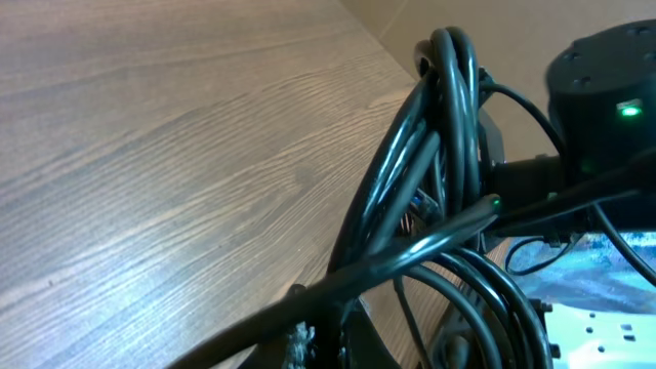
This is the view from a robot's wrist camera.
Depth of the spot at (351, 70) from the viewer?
0.765 m.
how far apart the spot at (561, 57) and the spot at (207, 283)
0.381 m.
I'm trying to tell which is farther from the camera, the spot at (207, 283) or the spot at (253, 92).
The spot at (253, 92).
